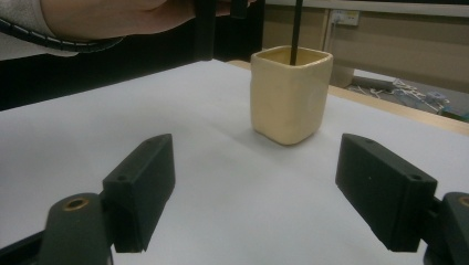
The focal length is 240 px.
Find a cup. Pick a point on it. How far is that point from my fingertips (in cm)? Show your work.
Where the fingertips would meet: pixel (253, 146), depth ≈ 11.2 cm
Cup: pixel (289, 86), depth ≈ 27.7 cm
Ahead = object depth − fingertip depth = 27.7 − 11.2 = 16.5 cm
Right of the fingertips ≈ 5.5 cm
Down from the fingertips ≈ -5.9 cm
Total distance = √(ahead² + right² + down²) = √(16.5² + 5.5² + (-5.9)²) = 18.4 cm
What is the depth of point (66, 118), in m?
0.413
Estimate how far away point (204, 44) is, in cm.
29.0
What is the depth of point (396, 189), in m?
0.071
